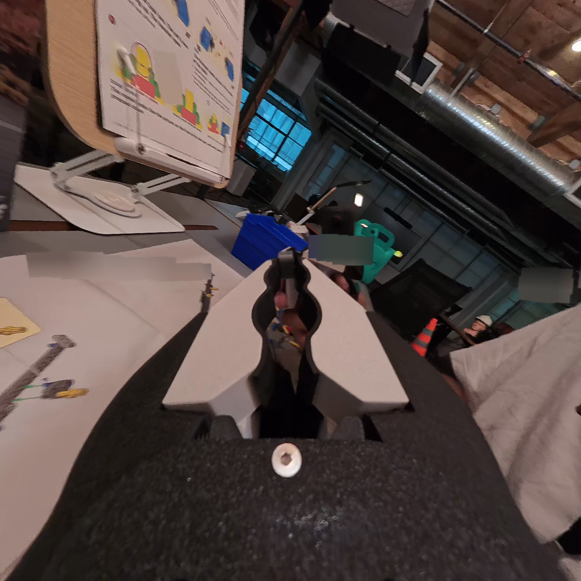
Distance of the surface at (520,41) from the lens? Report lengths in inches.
Around 101.0 inches
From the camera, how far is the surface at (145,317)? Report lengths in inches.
Around 10.4 inches
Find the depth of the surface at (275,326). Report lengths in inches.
Around 16.7 inches
